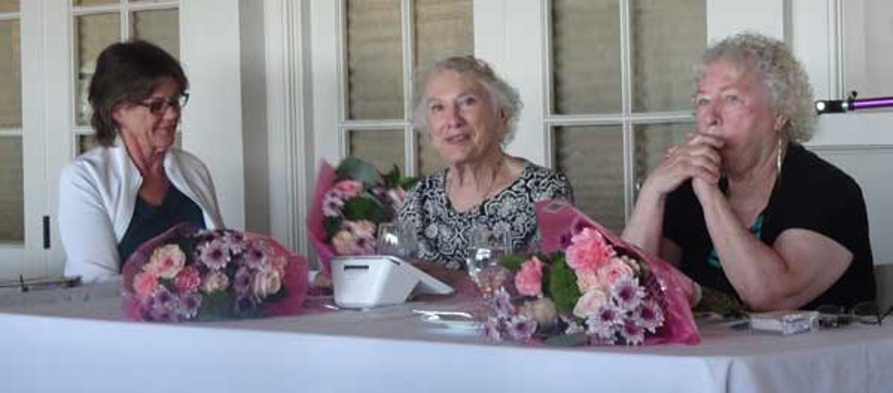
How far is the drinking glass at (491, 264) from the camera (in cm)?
241.6
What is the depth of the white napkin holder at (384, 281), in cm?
249.4
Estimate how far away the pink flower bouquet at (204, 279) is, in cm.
236.9
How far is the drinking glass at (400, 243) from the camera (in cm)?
261.7
